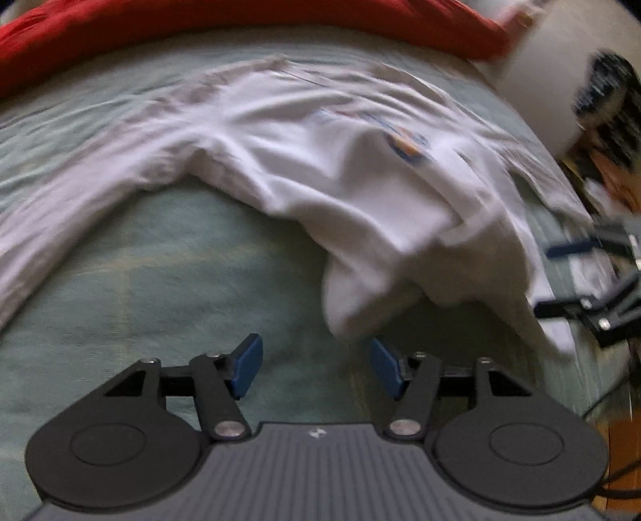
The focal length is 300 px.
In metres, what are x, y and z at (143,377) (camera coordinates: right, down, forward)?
(-0.055, 0.034, 0.078)

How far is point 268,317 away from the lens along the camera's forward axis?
0.195 m

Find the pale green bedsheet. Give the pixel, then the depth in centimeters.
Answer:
[160, 280], 18.7 centimeters

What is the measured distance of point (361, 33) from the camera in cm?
46.3

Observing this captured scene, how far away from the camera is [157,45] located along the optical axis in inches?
12.81

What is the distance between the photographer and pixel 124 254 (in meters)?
0.188

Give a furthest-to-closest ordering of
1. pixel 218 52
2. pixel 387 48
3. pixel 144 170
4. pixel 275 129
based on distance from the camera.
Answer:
pixel 387 48
pixel 218 52
pixel 275 129
pixel 144 170

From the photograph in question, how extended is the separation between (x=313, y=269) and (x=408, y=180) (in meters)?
0.091

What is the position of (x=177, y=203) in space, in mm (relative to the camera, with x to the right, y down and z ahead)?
(-112, -53, 215)

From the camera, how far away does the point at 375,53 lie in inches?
16.75

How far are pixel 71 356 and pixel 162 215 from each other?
0.129 metres

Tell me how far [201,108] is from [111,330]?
0.788 feet

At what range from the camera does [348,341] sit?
200 mm

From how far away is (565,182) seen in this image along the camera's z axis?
1.439ft

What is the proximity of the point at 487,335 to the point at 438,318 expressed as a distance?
0.180ft

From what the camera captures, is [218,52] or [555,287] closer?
[555,287]

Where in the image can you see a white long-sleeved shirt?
(320,160)

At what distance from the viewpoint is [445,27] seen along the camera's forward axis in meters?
0.482

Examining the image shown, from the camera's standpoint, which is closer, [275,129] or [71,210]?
[71,210]
